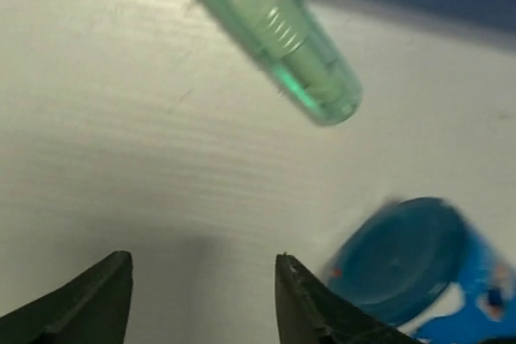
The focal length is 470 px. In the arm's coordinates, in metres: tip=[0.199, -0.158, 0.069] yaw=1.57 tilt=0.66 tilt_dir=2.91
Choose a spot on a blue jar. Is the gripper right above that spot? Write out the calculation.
Blue jar: pixel (415, 266)
Going straight down, the gripper lands at: (183, 215)
Gap right in the picture: about 0.079 m
Gap up in the picture: about -0.009 m
Picture right, in the arm's axes = (cos(yaw), sin(yaw)) = (cos(1.57), sin(1.57)) = (0.001, 1.000)
Picture up, in the arm's axes = (-sin(yaw), cos(yaw)) = (-1.000, 0.001)
Move = gap right * picture right + gap up * picture up = 0.079 * (0.001, 1.000) + (-0.009) * (-1.000, 0.001) = (0.009, 0.079) m
New position = tip + move = (0.199, -0.158) + (0.009, 0.079) = (0.208, -0.079) m
Distance to move = sqrt(0.009^2 + 0.079^2) = 0.080 m
Lined up (within 0.02 m)? 0.080 >= 0.02, so no
